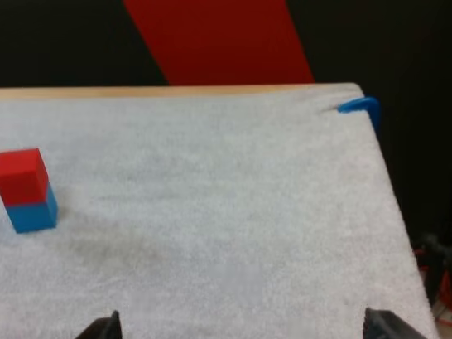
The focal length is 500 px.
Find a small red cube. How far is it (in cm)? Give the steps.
Pixel: (20, 176)
Endpoints: (17, 151), (23, 204)
Size in the image = √((23 − 17)² + (204 − 151)²) = 53 px
Actual size ≈ 5.2 cm
Depth = focal length × actual size / size in the image = 500 × 5.2 / 53 = 49.1 cm
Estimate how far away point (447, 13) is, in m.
0.937
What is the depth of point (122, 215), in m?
0.536
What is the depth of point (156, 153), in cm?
62.2
